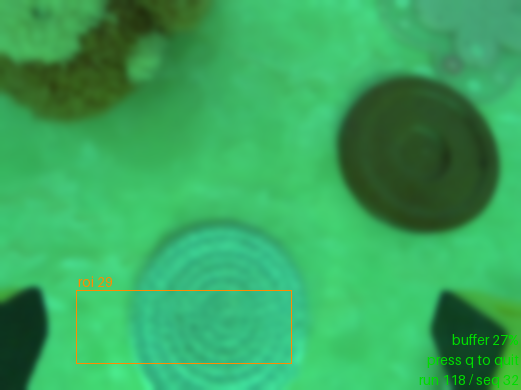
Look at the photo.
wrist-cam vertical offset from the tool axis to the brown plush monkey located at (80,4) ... 4.2 cm up
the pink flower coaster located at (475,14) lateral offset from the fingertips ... 18.6 cm right
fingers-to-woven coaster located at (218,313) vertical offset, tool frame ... 12.0 cm down
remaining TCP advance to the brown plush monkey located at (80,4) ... 13.6 cm
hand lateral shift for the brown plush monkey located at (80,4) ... 7.8 cm left
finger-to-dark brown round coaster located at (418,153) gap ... 22.2 cm
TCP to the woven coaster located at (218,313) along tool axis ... 9.1 cm
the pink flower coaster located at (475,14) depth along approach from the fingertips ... 26.8 cm
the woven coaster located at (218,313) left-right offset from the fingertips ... 1.2 cm left
